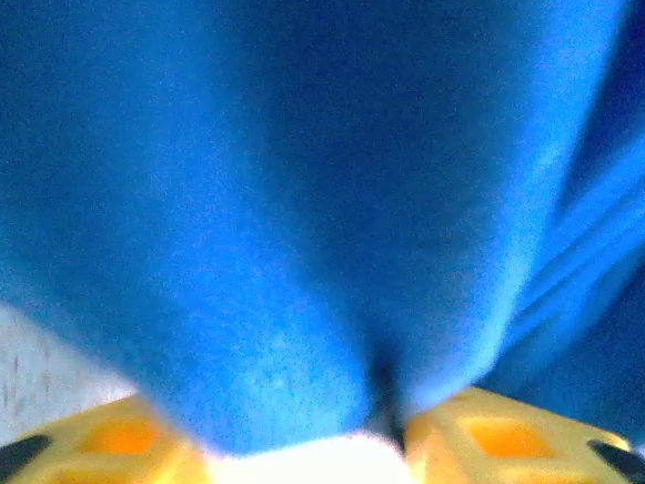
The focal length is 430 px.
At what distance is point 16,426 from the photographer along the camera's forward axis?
0.13m

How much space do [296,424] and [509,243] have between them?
0.111 ft

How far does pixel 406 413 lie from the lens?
0.07 meters

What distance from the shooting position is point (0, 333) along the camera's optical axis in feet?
0.46

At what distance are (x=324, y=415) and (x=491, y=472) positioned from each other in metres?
0.02

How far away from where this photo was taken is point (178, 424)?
0.07m

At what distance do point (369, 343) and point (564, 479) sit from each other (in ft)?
0.10

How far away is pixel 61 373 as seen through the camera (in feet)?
0.47

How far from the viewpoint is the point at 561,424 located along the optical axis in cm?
6.9

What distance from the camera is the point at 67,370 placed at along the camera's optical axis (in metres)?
0.14

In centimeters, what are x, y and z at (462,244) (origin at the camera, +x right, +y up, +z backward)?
(1.6, 0.0, -5.0)

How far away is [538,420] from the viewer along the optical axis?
7.0 centimetres

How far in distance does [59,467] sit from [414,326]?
0.05 m

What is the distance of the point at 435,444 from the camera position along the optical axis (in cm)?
6.4

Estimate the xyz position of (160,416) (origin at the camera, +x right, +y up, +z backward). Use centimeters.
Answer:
(-2.7, -2.9, -7.1)

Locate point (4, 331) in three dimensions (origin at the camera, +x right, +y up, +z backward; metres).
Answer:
(-0.107, -0.030, -0.141)
